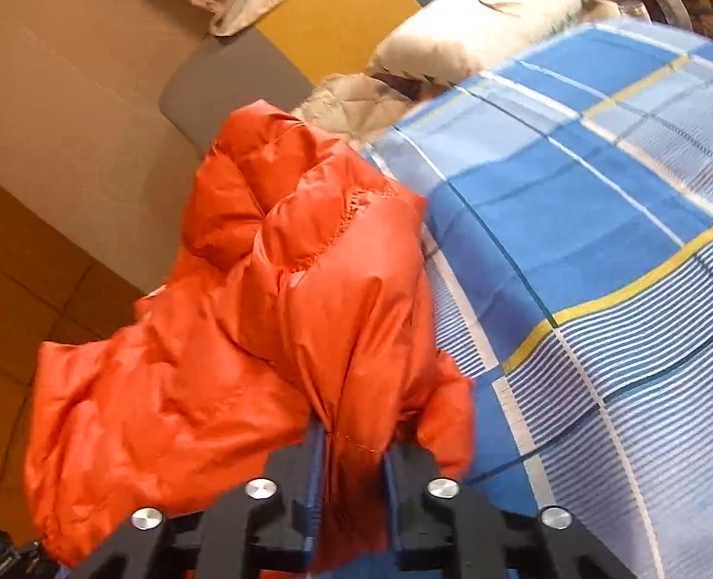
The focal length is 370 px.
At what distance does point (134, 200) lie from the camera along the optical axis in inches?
55.49

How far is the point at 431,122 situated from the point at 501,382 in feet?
1.038

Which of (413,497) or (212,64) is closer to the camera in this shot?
(413,497)

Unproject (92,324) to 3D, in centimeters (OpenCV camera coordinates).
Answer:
(-121.0, 12.7, 139.1)

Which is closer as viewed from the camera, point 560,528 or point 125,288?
point 560,528

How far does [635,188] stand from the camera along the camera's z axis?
0.184 metres

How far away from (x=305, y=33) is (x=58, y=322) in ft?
4.837

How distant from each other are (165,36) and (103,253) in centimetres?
108.8

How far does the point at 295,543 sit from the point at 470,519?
36 mm

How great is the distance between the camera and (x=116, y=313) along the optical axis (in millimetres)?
1539

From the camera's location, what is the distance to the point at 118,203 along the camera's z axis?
1401 mm

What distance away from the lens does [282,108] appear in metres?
0.953

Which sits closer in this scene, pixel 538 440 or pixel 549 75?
pixel 538 440

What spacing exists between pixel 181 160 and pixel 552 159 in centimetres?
145.3

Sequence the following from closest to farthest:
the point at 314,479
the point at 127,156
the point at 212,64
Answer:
the point at 314,479 → the point at 212,64 → the point at 127,156

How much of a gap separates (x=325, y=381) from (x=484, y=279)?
13.7cm

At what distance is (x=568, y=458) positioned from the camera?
0.126 metres

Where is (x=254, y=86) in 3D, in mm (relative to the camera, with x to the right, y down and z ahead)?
(-286, -586, 922)

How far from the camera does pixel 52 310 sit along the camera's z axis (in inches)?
48.52

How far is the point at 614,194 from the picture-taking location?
0.192 metres

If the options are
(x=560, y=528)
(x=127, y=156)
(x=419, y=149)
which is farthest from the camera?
(x=127, y=156)

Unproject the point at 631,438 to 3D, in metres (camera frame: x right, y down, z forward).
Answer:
(0.114, 0.057, 0.112)

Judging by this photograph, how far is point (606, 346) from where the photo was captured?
0.141 m
